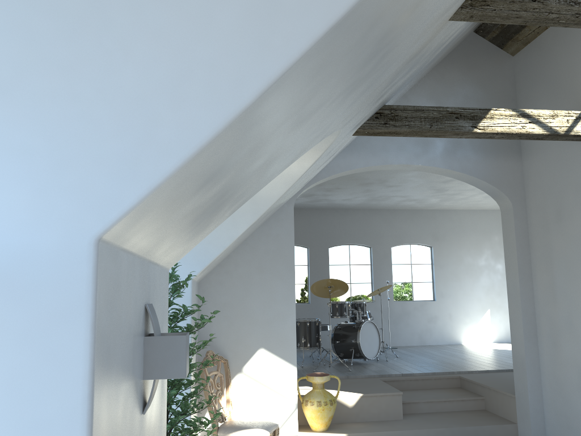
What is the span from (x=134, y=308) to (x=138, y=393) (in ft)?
0.86

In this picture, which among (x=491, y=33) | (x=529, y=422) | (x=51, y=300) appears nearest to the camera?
(x=51, y=300)

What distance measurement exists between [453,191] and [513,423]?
4397 mm

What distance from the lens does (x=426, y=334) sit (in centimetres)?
1078

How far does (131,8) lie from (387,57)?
4.20 feet

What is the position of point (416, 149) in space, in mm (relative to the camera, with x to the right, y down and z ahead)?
(1447, -794, 5793)

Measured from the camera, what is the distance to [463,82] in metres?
6.00

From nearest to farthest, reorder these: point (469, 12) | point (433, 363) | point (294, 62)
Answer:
point (294, 62), point (469, 12), point (433, 363)

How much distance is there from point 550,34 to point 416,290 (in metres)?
6.60

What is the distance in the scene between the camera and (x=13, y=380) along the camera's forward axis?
90 centimetres

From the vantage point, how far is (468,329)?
10920 mm

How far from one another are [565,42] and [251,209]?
3.79 meters

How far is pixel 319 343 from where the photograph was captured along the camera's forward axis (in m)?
8.23

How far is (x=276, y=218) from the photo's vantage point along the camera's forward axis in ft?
17.9

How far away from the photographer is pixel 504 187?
587cm

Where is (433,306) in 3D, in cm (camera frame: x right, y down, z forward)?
(309, 192, 1089)

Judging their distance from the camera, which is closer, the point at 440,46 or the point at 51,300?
the point at 51,300

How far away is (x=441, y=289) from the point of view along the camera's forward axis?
1096cm

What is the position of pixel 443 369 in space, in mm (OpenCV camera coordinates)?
(2280, 2255, 7474)

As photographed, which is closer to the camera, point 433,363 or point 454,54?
point 454,54

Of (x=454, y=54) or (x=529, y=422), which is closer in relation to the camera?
(x=529, y=422)

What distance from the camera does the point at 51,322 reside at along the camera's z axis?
0.92 metres

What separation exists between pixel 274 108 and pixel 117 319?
0.61 m
